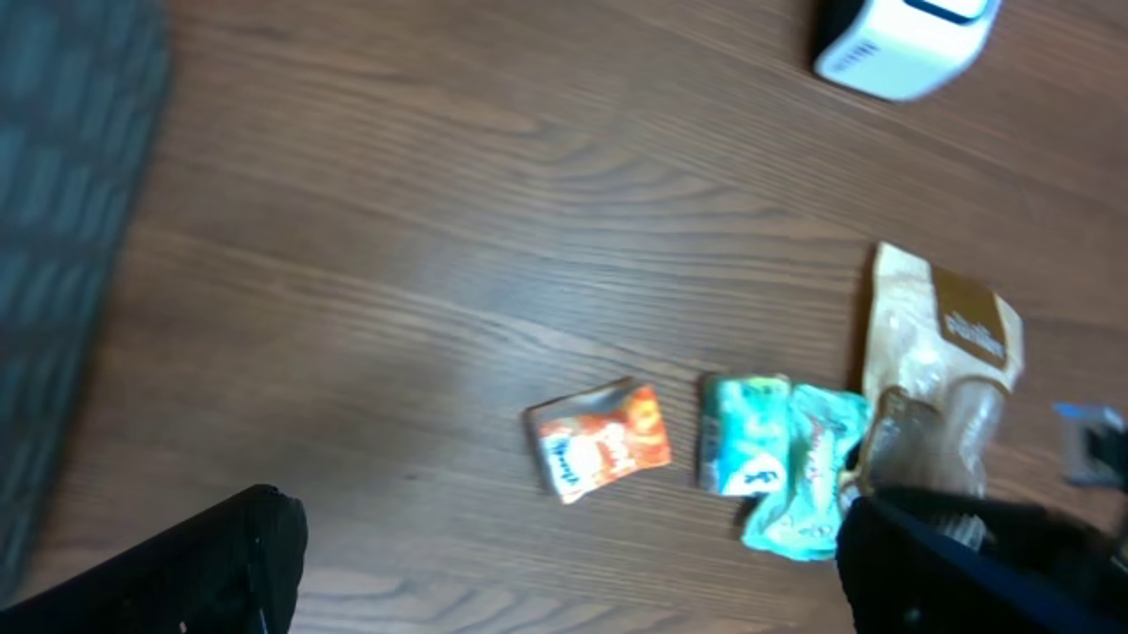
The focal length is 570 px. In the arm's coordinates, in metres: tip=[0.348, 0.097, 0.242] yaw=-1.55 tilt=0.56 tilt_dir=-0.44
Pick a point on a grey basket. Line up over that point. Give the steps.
Grey basket: pixel (83, 46)
Going straight down, the gripper lands at: (447, 392)
Gap right in the image ~ -0.137 m
Gap up in the image ~ 0.131 m
Image right, in the arm's axes = (cos(yaw), sin(yaw)) = (cos(-1.55), sin(-1.55)) = (0.021, -1.000)
Image up, in the arm's axes = (-sin(yaw), cos(yaw)) = (1.000, 0.021)
Move = gap right * image right + gap up * image up = -0.137 * (0.021, -1.000) + 0.131 * (1.000, 0.021) = (0.128, 0.140) m
Target = tip + move = (0.348, 0.097) + (0.128, 0.140) = (0.476, 0.237) m
Length of the move = sqrt(0.128**2 + 0.140**2) = 0.190 m
Lined up already (within 0.02 m)? 0.190 >= 0.02, so no
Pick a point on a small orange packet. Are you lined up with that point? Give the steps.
Small orange packet: pixel (596, 428)
Going straight down, the gripper lands at: (447, 392)
Gap right in the image ~ 0.081 m
Gap up in the image ~ -0.019 m
Image right, in the arm's axes = (cos(yaw), sin(yaw)) = (cos(-1.55), sin(-1.55)) = (0.021, -1.000)
Image up, in the arm's axes = (-sin(yaw), cos(yaw)) = (1.000, 0.021)
Move = gap right * image right + gap up * image up = 0.081 * (0.021, -1.000) + (-0.019) * (1.000, 0.021) = (-0.017, -0.081) m
Target = tip + move = (0.348, 0.097) + (-0.017, -0.081) = (0.331, 0.016) m
Length of the move = sqrt((-0.017)**2 + (-0.081)**2) = 0.083 m
Lined up (within 0.02 m)? 0.083 >= 0.02, so no
